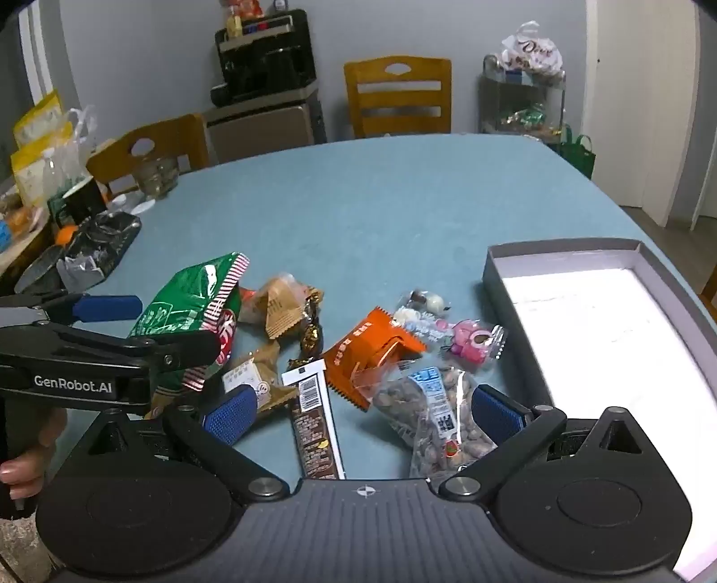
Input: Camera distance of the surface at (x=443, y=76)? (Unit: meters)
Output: I'd say 1.093 m.
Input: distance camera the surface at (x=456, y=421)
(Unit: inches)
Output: The depth is 6.4 in.
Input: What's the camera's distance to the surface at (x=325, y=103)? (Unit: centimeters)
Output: I'd say 134.9 cm.
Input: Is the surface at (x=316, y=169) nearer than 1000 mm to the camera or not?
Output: Yep
